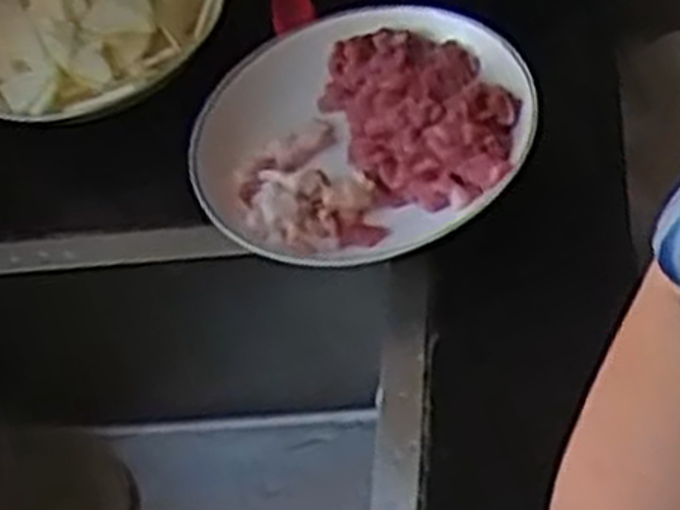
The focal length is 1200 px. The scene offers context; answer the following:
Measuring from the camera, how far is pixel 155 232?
728 mm

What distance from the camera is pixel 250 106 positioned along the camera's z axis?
73.1 cm

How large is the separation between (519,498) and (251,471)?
29.1 centimetres

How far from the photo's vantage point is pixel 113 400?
822 millimetres

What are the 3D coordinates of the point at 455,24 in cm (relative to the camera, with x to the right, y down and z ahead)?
(6.9, -13.8, 71.8)

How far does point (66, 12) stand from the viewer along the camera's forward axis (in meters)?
0.800

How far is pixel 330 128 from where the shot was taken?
0.734 meters

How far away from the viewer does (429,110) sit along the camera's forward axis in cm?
68.0

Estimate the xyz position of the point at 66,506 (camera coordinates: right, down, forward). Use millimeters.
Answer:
(-182, 168, 817)

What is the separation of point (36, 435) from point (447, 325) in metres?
0.362

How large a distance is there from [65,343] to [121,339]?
0.037m

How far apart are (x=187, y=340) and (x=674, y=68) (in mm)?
401

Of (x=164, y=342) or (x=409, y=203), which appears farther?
(x=164, y=342)

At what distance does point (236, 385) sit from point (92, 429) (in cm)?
12.6

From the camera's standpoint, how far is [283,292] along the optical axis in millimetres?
733

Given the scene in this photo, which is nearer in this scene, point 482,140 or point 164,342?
point 482,140

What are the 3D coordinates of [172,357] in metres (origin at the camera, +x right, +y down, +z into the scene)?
(-0.107, 0.066, 0.783)

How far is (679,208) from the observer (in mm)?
402

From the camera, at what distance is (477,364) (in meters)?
0.609

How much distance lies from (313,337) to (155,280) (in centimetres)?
10.5
